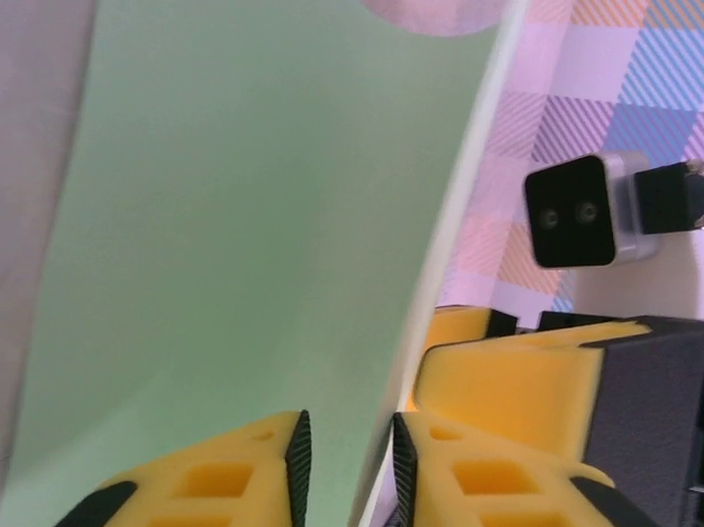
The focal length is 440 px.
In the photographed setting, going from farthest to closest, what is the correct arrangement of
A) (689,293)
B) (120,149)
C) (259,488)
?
(689,293), (120,149), (259,488)

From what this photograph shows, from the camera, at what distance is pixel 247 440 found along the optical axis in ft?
0.248

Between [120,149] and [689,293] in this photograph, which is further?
[689,293]

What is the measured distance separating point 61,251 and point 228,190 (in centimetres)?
3.7

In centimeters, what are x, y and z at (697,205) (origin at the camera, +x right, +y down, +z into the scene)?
(12.0, -2.0, 15.3)

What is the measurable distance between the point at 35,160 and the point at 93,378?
1.80 inches

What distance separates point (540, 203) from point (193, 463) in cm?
16.6

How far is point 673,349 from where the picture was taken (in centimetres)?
10.9

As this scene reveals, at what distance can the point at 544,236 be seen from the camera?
0.186 meters

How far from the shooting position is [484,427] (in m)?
0.103

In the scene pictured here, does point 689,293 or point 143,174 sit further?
point 689,293

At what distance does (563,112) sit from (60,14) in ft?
1.983

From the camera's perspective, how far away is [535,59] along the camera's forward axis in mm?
405

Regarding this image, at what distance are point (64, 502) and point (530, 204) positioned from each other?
0.610 feet

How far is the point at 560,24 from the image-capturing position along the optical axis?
1.558ft

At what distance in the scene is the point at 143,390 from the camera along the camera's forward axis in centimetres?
10.2

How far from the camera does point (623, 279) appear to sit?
0.166 metres

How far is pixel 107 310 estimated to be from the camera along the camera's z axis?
0.293 feet

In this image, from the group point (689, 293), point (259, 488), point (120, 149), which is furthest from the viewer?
point (689, 293)

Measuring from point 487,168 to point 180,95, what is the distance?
0.309 metres

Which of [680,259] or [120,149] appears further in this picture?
[680,259]

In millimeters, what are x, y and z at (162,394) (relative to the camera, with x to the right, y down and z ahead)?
(-46, 32, 106)

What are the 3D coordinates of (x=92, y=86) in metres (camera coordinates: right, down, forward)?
(-0.045, -0.030, 0.075)
